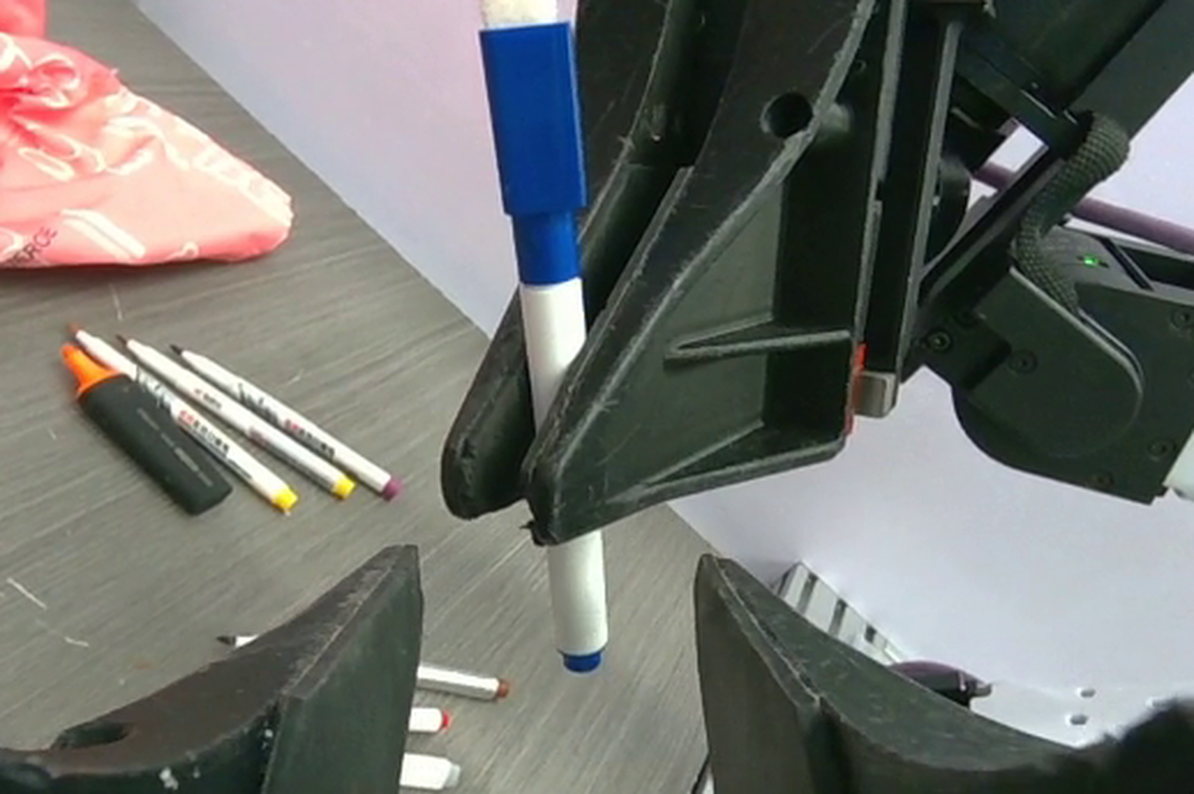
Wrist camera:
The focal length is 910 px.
For my lab report, what is the width of the blue pen cap @ <530, 61>?
12mm
Before I go further, how long is the blue pen cap @ <530, 61>?
23mm
